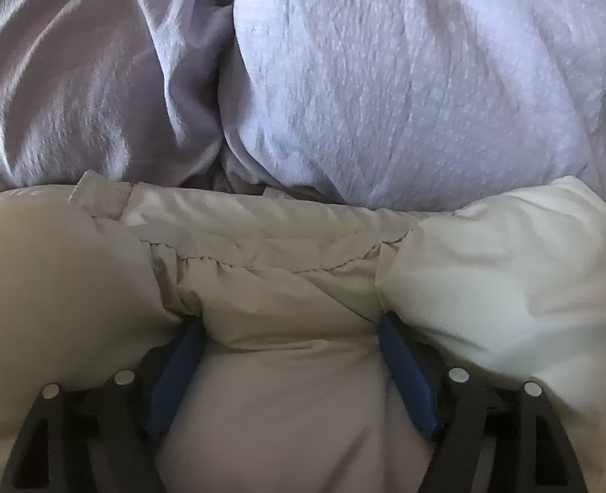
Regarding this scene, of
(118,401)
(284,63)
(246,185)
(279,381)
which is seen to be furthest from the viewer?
(246,185)

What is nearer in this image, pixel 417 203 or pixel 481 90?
pixel 481 90

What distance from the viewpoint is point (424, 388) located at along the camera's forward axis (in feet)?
0.22

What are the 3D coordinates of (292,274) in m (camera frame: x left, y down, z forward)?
(0.004, 0.011, 0.114)

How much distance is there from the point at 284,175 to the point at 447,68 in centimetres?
11.6

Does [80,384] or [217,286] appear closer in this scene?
[80,384]

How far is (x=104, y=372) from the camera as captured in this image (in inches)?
2.76

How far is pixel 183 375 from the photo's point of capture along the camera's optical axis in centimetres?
8.0

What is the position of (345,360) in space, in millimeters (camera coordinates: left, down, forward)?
(-17, 44, 104)

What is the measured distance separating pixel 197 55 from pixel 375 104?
0.396 ft

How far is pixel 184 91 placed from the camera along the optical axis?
157mm

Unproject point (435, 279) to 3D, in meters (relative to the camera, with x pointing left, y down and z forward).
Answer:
(-0.047, 0.011, 0.093)

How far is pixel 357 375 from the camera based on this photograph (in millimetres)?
98

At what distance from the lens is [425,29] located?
0.319 ft

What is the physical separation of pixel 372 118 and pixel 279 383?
124 mm

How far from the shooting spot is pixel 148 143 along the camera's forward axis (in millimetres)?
178

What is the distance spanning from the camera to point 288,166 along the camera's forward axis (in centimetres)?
16.8

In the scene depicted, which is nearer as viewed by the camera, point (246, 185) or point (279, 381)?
point (279, 381)

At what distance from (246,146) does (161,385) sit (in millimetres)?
157

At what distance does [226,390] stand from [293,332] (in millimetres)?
34

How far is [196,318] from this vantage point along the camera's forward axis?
0.332 ft

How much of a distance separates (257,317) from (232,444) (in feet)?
0.15

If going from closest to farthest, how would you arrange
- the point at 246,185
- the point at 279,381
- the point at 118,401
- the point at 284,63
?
the point at 118,401 < the point at 279,381 < the point at 284,63 < the point at 246,185
